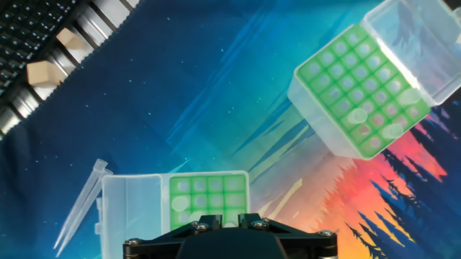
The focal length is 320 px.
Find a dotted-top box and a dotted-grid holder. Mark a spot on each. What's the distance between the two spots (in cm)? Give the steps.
Dotted-top box: pixel (210, 194), depth ~ 34.9 cm
Dotted-grid holder: pixel (361, 89), depth ~ 34.8 cm
Offset in the image plane ~ 19.6 cm
Depth offset = 34.9 - 34.8 = 0.1 cm
Distance = sqrt(offset in the image plane**2 + depth offset**2) = sqrt(19.6**2 + 0.1**2) = 19.6 cm
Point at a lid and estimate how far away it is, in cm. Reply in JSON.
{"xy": [415, 36], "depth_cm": 48.0}
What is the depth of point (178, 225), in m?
0.347
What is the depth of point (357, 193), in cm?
47.1
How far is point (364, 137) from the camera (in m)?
0.348
